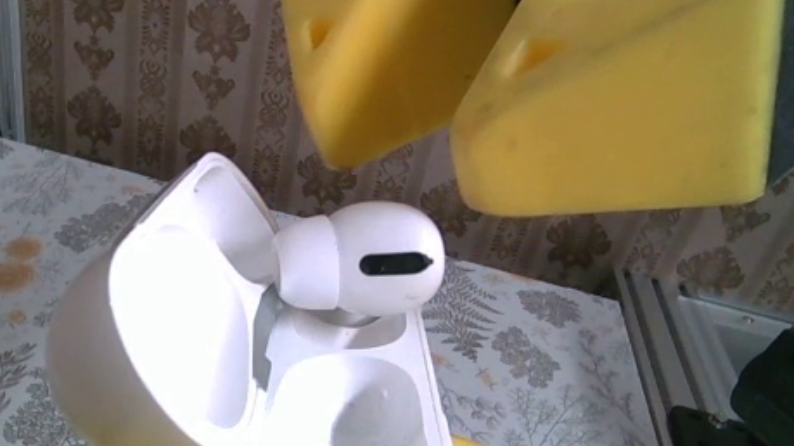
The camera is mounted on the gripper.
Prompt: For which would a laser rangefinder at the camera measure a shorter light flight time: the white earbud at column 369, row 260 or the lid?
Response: The lid.

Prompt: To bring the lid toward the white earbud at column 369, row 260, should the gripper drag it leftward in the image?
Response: No.

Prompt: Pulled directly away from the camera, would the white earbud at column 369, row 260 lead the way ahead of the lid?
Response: Yes.

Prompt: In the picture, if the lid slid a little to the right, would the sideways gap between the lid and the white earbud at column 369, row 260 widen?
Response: No.

